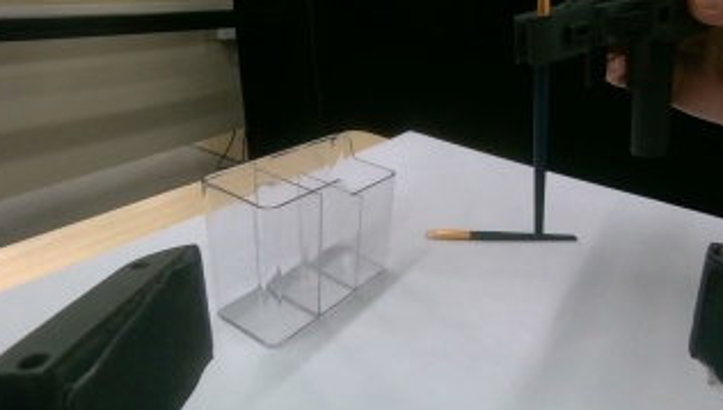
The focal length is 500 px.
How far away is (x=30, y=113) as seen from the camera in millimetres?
1386

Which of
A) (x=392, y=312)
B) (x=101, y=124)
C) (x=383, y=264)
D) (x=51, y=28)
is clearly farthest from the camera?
(x=101, y=124)

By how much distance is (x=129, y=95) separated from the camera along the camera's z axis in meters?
1.606

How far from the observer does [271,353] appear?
311 mm

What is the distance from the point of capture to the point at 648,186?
806 millimetres

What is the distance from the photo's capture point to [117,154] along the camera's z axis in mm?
1629

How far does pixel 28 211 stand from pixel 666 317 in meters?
1.567

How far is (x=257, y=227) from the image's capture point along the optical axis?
0.931 feet

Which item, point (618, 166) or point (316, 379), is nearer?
point (316, 379)

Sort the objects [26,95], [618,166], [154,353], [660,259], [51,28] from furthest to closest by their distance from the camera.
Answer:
[26,95], [51,28], [618,166], [660,259], [154,353]

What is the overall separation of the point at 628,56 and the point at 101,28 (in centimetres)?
109.1

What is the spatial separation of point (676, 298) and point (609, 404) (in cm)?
15.5

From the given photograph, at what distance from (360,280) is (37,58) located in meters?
1.370

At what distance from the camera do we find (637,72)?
28.3cm

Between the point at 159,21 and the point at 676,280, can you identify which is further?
the point at 159,21

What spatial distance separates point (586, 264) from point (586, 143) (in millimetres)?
516

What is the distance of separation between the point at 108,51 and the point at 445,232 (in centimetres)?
141.2

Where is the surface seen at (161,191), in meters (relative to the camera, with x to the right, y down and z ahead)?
(-0.631, -0.041, 1.621)

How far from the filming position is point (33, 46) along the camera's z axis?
1.351m

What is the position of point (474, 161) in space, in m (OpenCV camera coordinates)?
(0.147, -0.056, 0.635)

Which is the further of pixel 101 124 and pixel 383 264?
pixel 101 124

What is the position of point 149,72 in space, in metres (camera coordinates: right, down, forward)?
(-0.667, -0.419, 1.637)

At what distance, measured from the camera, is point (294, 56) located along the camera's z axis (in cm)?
139.3
